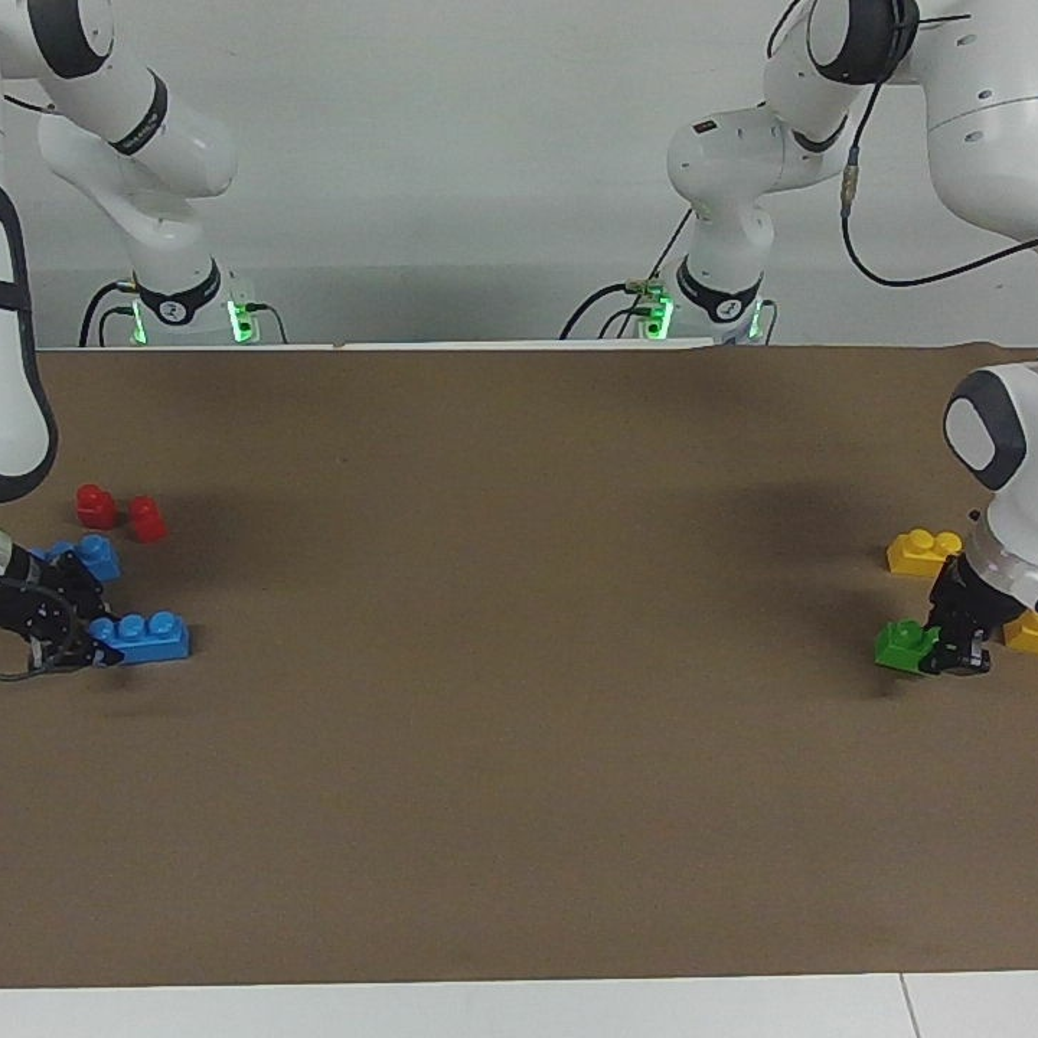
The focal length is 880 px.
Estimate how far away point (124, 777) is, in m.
0.885
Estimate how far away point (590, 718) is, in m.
0.930
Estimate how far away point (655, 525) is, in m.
1.076
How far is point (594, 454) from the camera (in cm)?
114.0
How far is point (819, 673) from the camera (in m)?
0.963
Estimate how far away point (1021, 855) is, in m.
0.857
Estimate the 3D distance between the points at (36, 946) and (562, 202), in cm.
154.2
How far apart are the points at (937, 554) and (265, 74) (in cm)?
132.0
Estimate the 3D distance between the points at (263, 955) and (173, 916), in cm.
9.2
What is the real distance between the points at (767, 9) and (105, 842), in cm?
160.8
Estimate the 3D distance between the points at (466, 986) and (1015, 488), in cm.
63.6
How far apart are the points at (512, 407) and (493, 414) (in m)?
0.028
